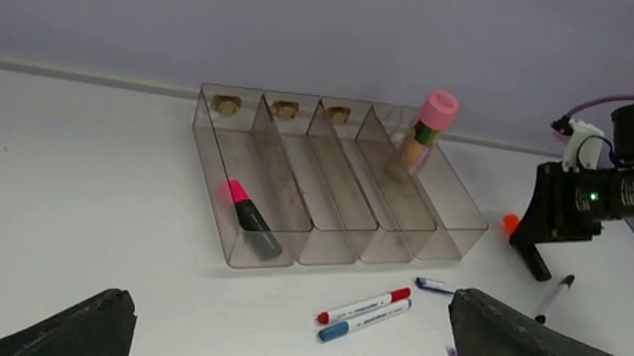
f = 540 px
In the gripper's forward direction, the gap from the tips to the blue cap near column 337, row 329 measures 19 cm.
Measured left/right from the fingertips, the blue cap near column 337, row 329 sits 3 cm to the right.
